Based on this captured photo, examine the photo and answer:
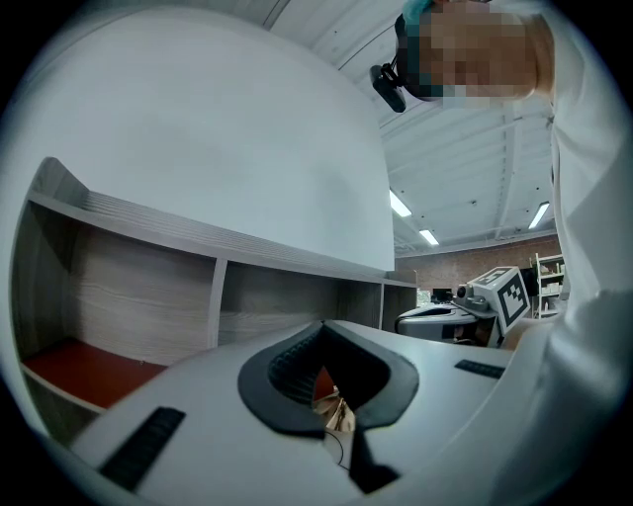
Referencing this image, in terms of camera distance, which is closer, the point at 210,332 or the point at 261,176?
the point at 210,332

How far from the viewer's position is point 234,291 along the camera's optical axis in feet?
0.804

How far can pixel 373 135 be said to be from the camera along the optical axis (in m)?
0.757

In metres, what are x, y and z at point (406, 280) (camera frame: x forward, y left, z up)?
(0.488, -0.323, -0.105)

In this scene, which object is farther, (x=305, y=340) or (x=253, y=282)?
(x=253, y=282)

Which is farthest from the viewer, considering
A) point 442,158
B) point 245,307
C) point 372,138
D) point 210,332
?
point 442,158

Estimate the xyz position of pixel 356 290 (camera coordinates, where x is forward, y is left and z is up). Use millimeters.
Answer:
(367, -99, -99)

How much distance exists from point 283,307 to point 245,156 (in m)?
0.351

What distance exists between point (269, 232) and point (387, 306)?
503 millimetres

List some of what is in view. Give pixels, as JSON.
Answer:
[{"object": "lamp", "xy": [337, 412]}]

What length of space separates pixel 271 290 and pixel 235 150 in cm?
32.2

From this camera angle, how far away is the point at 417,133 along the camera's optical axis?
46.88 inches

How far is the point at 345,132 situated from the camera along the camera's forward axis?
0.560 m

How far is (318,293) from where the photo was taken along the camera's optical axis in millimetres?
364

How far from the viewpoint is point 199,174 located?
227 mm

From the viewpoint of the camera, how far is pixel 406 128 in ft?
3.882

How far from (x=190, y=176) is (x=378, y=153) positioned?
2.947ft

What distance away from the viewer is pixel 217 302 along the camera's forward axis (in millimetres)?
124
